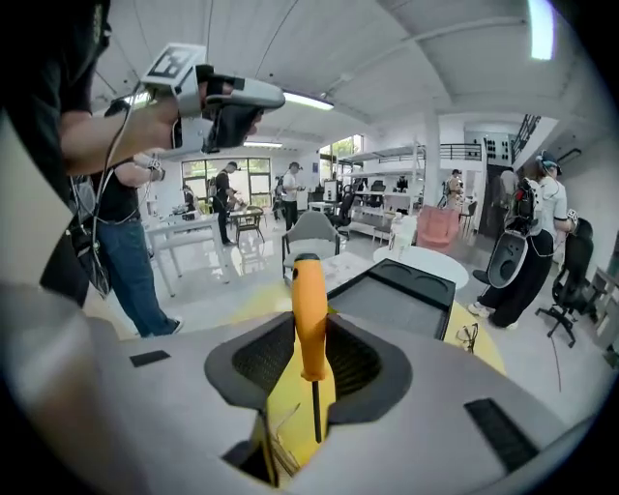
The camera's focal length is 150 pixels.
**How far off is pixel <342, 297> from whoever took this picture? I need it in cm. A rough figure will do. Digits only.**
27

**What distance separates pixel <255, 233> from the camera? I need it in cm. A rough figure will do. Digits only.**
374

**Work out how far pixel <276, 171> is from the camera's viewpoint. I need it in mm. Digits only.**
5402

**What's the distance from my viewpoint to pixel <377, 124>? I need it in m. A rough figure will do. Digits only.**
2.68

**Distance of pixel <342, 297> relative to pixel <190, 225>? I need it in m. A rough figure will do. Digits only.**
1.67

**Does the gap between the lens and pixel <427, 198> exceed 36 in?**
Yes.

